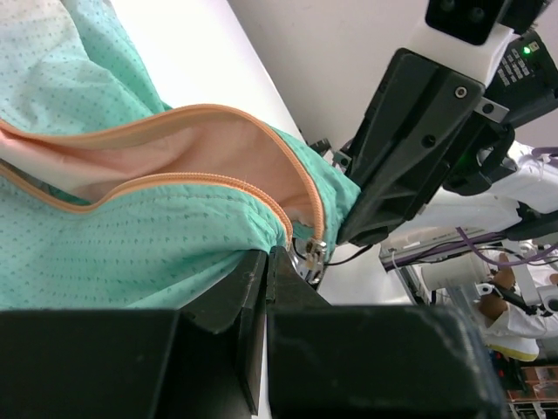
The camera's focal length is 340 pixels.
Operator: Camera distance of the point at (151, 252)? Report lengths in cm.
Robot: 14.4 centimeters
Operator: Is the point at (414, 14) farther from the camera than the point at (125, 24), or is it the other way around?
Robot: the point at (414, 14)
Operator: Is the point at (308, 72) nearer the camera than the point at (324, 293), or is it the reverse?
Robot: the point at (324, 293)
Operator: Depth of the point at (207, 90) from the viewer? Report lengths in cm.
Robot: 46.0 centimeters
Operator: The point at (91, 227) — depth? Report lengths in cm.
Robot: 16.4 centimeters
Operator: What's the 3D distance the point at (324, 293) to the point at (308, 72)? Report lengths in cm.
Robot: 44.0 centimeters
